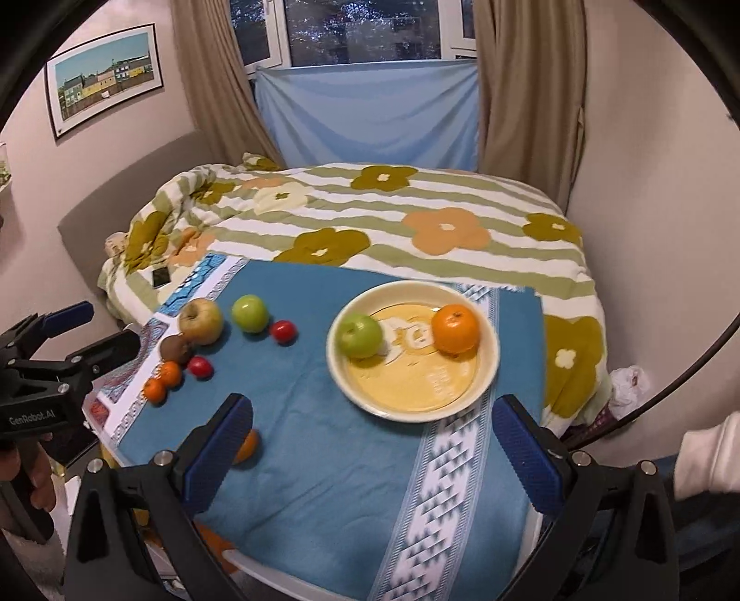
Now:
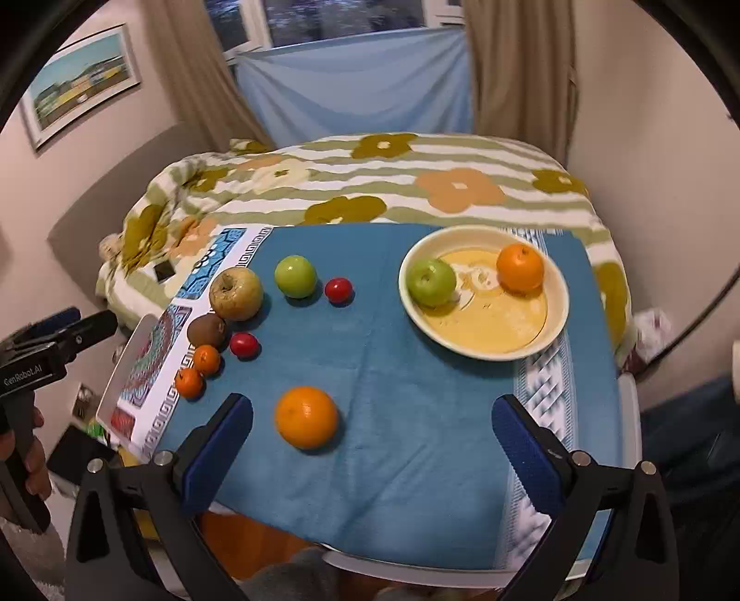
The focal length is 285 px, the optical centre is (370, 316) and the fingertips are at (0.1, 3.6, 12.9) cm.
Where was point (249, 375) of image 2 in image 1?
[202, 393]
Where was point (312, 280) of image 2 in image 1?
[264, 319]
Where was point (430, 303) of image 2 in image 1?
[355, 355]
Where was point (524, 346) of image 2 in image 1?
[438, 408]
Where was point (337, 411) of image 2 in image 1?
[259, 437]
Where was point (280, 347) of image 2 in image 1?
[228, 374]
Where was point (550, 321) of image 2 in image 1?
[473, 386]
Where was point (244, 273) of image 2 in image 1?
[208, 306]
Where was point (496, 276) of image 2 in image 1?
[431, 334]
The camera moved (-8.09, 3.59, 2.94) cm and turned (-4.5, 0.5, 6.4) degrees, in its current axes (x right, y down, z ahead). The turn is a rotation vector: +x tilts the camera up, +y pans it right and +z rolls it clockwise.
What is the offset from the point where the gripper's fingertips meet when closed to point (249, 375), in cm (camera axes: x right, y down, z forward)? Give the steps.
In image 1: (202, 393)
Lens distortion: too large to triangulate
Estimated depth ≈ 30.4 cm
Right of the camera ≈ -13.9 cm
Down from the camera ≈ 6.9 cm
Offset = (right, down, depth) − fingertips = (-13.9, 6.9, 30.4) − (0.1, 3.6, 12.9) = (-14.0, 3.3, 17.5) cm
Between the fingers? no
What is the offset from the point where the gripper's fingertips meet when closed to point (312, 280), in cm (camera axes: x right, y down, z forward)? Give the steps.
In image 1: (264, 319)
Lens distortion: too large to triangulate
Estimated depth ≈ 34.2 cm
Right of the camera ≈ -7.1 cm
Down from the camera ≈ -4.4 cm
Offset = (right, down, depth) − fingertips = (-7.1, -4.4, 34.2) − (0.1, 3.6, 12.9) = (-7.2, -8.0, 21.3) cm
Between the fingers? no
